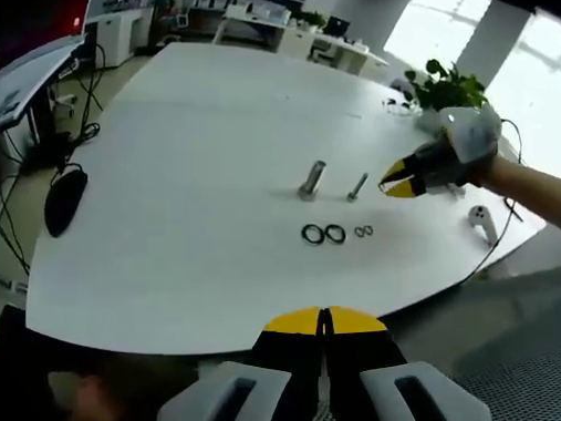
**Question:** Give me the range from the camera to point (495,211).
**Answer:** 596 millimeters

**Question:** I'm trying to tell which is farther from the camera, point (353,34) or the potted plant located at (444,83).
**Answer:** point (353,34)

**Question:** Which has more distance from the camera: point (281,146) or point (355,2)?
**Answer:** point (355,2)

